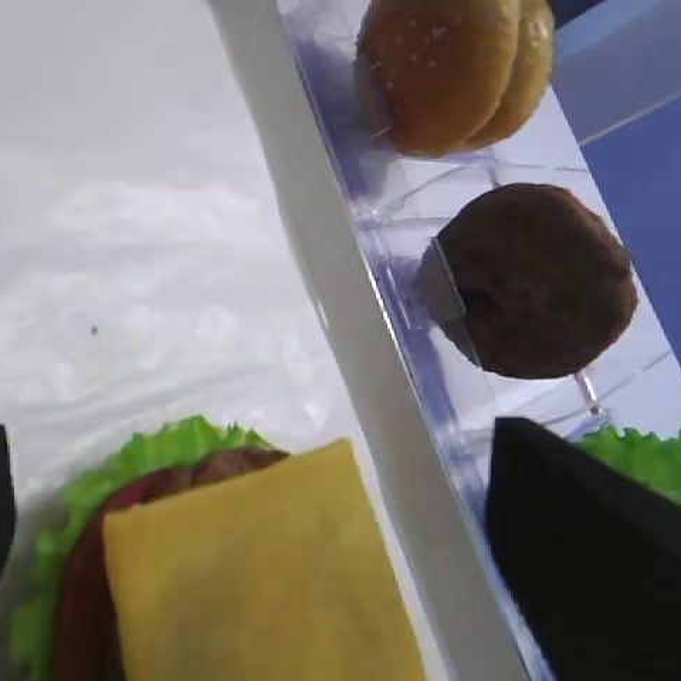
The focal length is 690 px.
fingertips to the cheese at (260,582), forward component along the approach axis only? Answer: 33mm
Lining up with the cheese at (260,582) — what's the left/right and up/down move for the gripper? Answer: 3mm to the right and 56mm down
